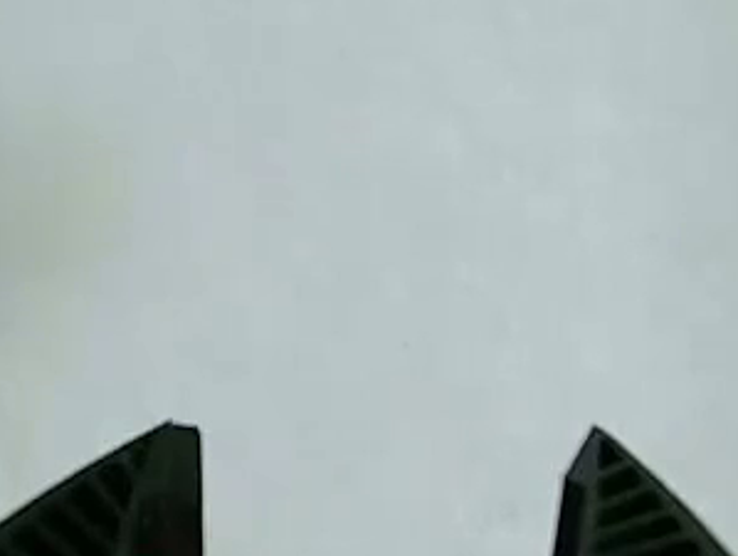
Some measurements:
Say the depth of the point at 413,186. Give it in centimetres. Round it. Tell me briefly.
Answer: Estimated at 22 centimetres.
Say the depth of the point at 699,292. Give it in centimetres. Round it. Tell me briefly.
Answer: Estimated at 23 centimetres.
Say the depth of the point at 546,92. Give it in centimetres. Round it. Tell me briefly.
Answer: Estimated at 22 centimetres.
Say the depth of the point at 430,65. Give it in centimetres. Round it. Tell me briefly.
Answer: Estimated at 22 centimetres.
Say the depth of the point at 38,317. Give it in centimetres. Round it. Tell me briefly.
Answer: Estimated at 23 centimetres.
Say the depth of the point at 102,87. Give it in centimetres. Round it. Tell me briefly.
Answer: Estimated at 22 centimetres.
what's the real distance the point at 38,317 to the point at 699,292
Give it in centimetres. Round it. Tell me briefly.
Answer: About 13 centimetres.
